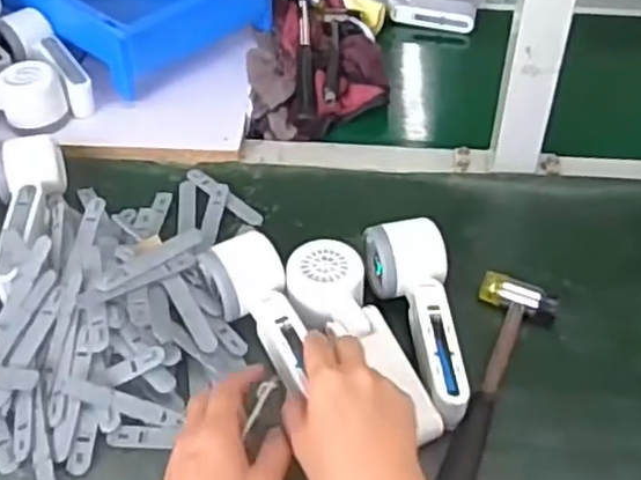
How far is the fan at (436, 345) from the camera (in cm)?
55.7
